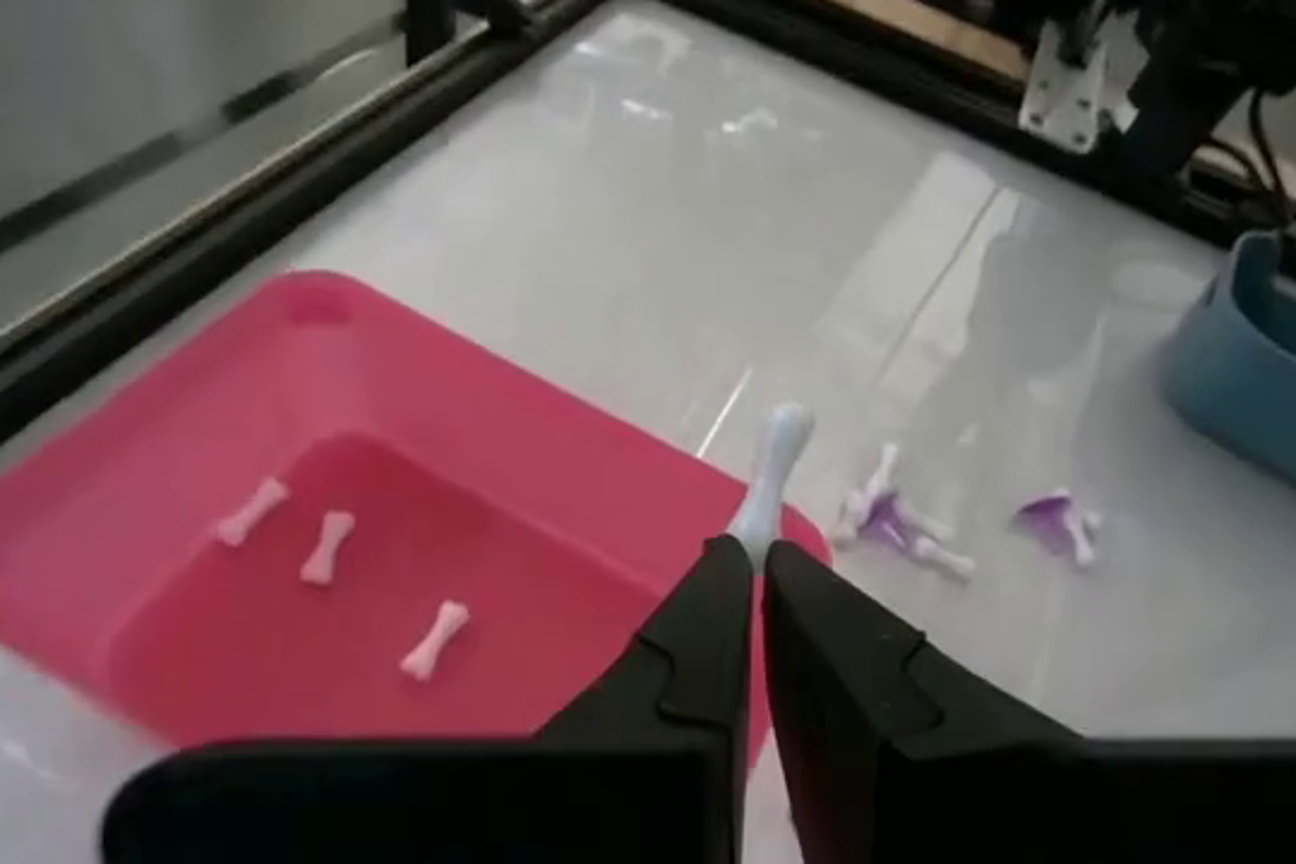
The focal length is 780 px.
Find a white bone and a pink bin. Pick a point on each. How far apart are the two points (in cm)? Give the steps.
White bone: pixel (238, 524), depth ≈ 24.4 cm
Pink bin: pixel (538, 517), depth ≈ 26.9 cm
Gap in the image plane ≈ 9.0 cm
Depth gap = 26.9 - 24.4 = 2.5 cm
Distance = √(gap in the image plane² + depth gap²) = √(9.0² + 2.5²) = 9.3 cm
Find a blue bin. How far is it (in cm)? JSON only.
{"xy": [1285, 382], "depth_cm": 33.9}
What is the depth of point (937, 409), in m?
0.35
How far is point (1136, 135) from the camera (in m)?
0.48
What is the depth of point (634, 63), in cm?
47.2
